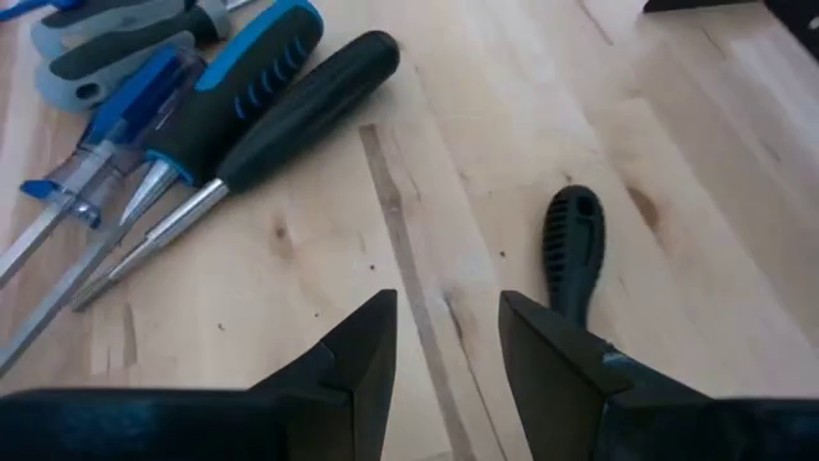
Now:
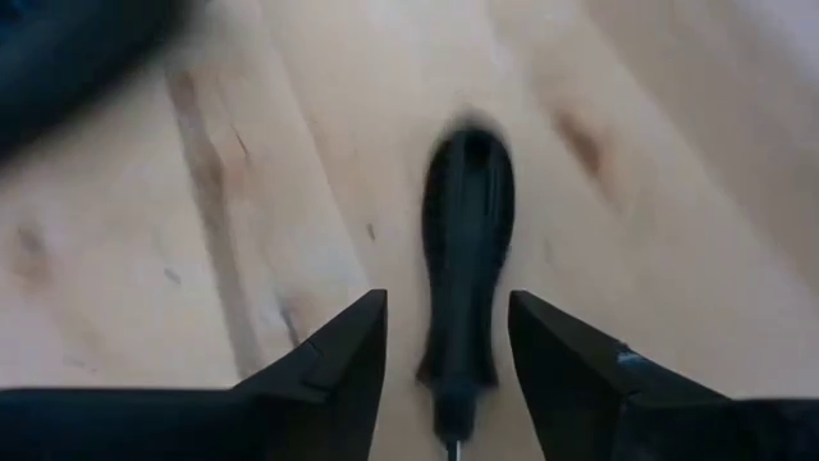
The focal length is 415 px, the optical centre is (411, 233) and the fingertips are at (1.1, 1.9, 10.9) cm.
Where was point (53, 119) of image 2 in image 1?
[297, 155]
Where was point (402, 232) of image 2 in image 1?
[523, 255]
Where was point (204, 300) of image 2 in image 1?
[393, 284]
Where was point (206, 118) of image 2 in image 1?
[389, 163]
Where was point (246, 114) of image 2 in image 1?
[415, 163]
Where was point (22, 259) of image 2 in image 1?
[274, 243]
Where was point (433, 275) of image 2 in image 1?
[552, 286]
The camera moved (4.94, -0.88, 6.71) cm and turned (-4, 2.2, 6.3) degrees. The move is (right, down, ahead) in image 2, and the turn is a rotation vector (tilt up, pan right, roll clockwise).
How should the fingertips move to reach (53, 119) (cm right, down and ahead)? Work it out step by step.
Match in image 1: (297, 155)
Lens distortion: small
Corrected for the turn = (297, 155) rotated by (4, -2.2, -6.3) degrees = (268, 138)
Disparity in x = 268 − 53 = 215 px
Pixels from centre = 268 − 411 = -143 px
Depth = (focal length × move right − pixels from centre × move ahead) / disparity = (415 × 4.94 − (-143) × 6.71) / 215 = (2050.1 − (-959.53)) / 215 = 3009.63 / 215 = 14.0 cm
Right of the camera = (x − centre x) × depth / focal length = (53 − 411) × 14.0 / 415 = -12.1 cm
Down from the camera = (y − centre y) × depth / focal length = (119 − 233) × 14.0 / 415 = -3.8 cm
Offset = (right, down, depth) − fingertips = (-12.1, -3.8, 14.0) − (1.1, 1.9, 10.9) = (-13.2, -5.7, 3.1) cm
Between the fingers? no
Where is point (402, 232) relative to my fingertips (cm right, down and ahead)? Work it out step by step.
Match in image 1: (523, 255)
Lens distortion: small
Corrected for the turn = (523, 255) rotated by (4, -2.2, -6.3) degrees = (506, 215)
Disparity in x = 506 − 402 = 104 px
Pixels from centre = 506 − 411 = 95 px
Depth = (focal length × move right − pixels from centre × move ahead) / disparity = (415 × 4.94 − 95 × 6.71) / 104 = (2050.1 − 637.45) / 104 = 1412.65 / 104 = 13.6 cm
Right of the camera = (x − centre x) × depth / focal length = (402 − 411) × 13.6 / 415 = -0.3 cm
Down from the camera = (y − centre y) × depth / focal length = (232 − 233) × 13.6 / 415 = 0.0 cm
Offset = (right, down, depth) − fingertips = (-0.3, 0.0, 13.6) − (1.1, 1.9, 10.9) = (-1.4, -1.9, 2.7) cm
Between the fingers? no
